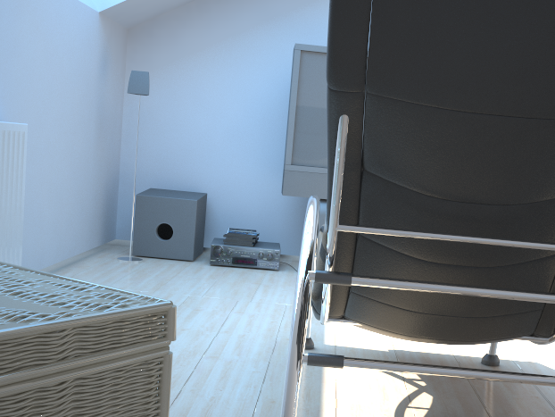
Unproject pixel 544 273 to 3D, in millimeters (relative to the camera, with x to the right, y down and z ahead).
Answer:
(673, 163, 1951)

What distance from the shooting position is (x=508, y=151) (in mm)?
1671

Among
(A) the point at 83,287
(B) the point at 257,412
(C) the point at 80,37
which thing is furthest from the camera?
(C) the point at 80,37

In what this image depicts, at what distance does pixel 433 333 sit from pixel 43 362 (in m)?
1.20

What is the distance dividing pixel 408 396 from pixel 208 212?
3221 mm

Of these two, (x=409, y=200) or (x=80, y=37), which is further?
(x=80, y=37)

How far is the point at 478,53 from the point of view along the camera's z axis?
1545 millimetres

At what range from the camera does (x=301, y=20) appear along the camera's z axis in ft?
18.1

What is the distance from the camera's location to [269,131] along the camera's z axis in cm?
559

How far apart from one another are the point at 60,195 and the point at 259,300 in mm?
1291

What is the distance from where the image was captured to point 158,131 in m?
5.64

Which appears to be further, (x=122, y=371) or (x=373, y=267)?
(x=373, y=267)

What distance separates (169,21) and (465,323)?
160 inches

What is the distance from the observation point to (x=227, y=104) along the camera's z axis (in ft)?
18.4

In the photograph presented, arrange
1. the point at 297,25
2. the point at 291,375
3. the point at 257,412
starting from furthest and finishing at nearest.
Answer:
the point at 297,25 → the point at 257,412 → the point at 291,375

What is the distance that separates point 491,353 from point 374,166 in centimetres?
163

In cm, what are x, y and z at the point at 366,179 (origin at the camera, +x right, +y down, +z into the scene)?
(21, -7, 184)

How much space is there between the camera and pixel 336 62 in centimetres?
159

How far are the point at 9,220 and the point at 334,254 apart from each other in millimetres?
2082

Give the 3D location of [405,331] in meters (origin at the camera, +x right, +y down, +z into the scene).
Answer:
(0.35, 0.34, 2.13)

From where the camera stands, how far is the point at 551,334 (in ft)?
6.94

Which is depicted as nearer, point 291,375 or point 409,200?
point 291,375

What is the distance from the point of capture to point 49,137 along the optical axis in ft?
14.0
